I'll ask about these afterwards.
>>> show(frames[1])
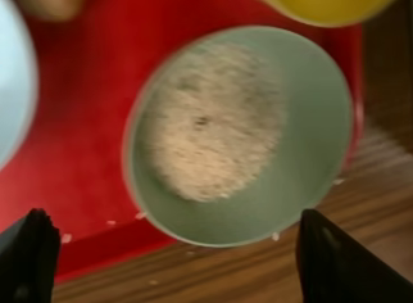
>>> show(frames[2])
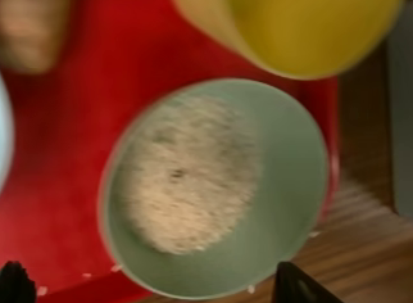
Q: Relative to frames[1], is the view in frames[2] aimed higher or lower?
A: higher
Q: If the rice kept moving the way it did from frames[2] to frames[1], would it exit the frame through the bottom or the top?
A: the top
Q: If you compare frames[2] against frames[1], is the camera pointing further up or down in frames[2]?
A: up
